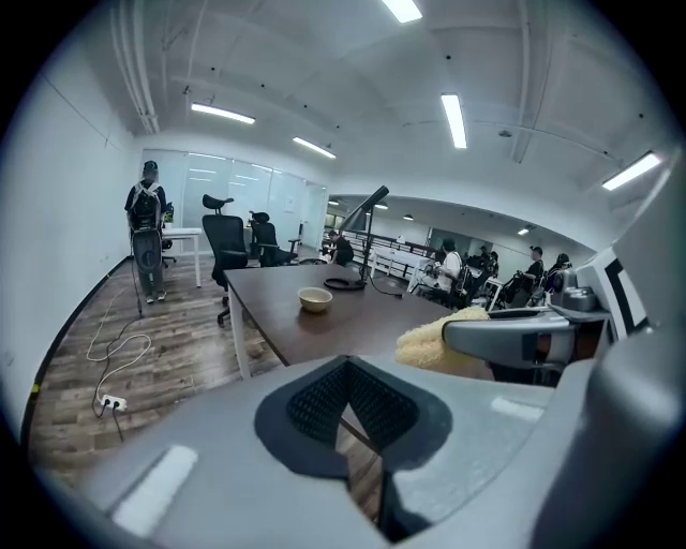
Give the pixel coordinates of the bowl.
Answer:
(316, 300)

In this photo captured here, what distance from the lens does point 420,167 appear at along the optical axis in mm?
3173

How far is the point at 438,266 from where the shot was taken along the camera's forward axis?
7.222 ft

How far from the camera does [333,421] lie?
0.274 feet

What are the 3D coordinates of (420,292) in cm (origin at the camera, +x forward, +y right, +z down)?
(257.2, 127.1, 27.1)

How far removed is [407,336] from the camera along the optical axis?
0.160 m

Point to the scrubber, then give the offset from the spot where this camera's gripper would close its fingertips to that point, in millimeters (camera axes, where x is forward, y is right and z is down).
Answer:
[432, 341], offset (27, 75, 9)

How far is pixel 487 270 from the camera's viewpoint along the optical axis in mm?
1759

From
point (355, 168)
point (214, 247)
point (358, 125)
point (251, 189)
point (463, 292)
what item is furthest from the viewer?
point (355, 168)

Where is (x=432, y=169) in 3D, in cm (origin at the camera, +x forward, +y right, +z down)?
(302.5, 198.1, -241.2)

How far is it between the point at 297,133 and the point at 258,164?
1.324 metres

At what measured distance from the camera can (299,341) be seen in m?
0.374

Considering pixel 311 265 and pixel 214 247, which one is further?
pixel 214 247

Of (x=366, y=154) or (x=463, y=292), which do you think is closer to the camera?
(x=463, y=292)

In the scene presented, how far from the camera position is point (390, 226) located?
507.9 cm

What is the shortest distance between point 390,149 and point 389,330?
4626mm

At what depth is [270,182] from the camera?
380.2cm

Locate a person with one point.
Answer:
[145, 230]

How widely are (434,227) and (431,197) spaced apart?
1.198 metres

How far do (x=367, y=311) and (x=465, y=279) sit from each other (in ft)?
6.845
